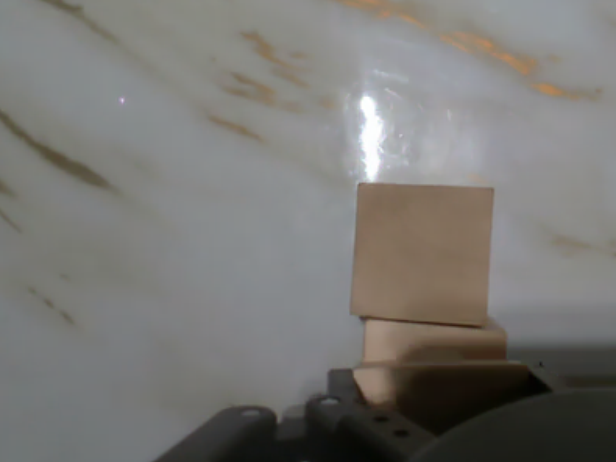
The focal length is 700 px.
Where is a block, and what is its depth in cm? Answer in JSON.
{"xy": [424, 223], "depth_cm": 24.9}
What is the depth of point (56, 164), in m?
0.321
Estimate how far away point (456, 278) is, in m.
0.247
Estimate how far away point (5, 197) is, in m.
0.323
